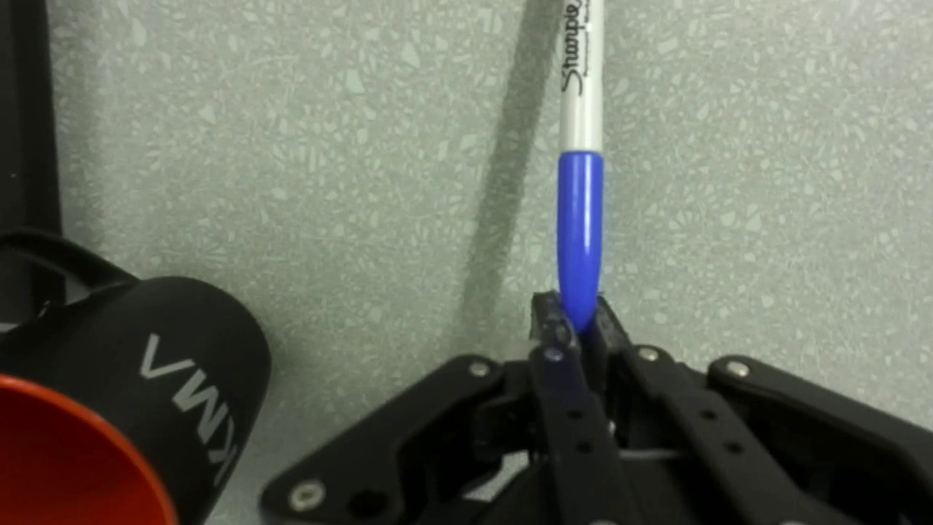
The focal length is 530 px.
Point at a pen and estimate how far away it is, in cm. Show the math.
Position in the image: (581, 68)
Endpoints: (558, 165), (603, 166)
Size in pixels = sqrt((603 - 558)**2 + (166 - 165)**2) = 45 px
Real size ~ 1.2 cm
Distance = focal length * real size / size in pixels = 530 * 1.2 / 45 = 14.1 cm
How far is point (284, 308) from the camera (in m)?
0.222
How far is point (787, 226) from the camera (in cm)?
19.3
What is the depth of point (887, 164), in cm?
18.2
